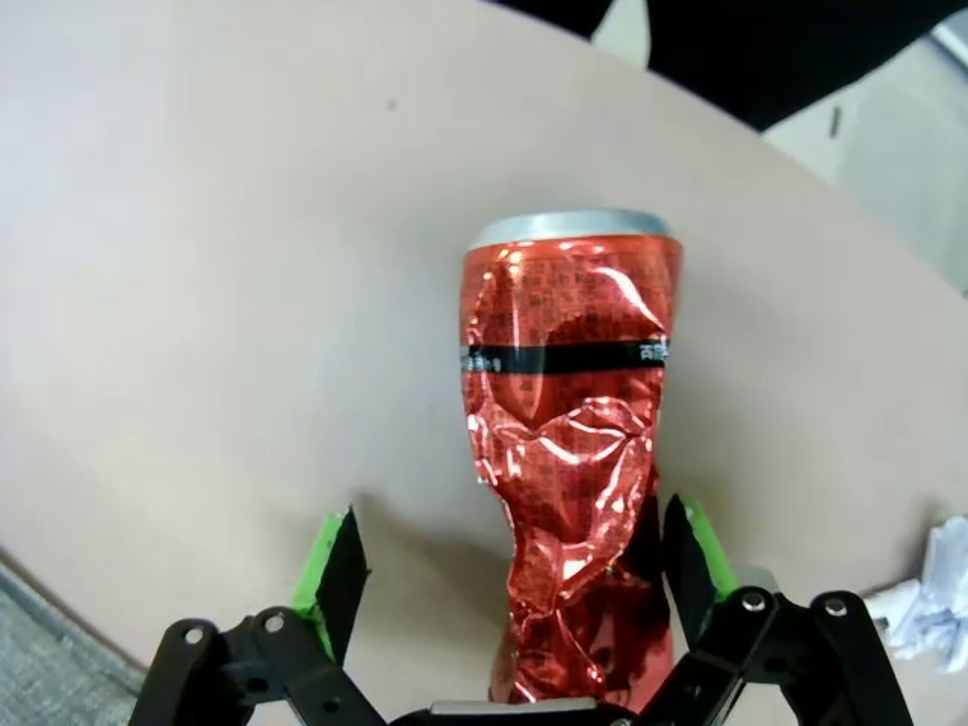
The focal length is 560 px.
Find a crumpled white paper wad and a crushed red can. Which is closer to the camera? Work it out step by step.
Crumpled white paper wad: at (930, 595), depth ~ 13.2 cm
Crushed red can: at (567, 456), depth ~ 11.0 cm
Compare the depths: 11.0 < 13.2
Closer to the camera: crushed red can
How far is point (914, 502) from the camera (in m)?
0.15
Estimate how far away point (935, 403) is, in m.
0.14
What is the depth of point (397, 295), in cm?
15.6
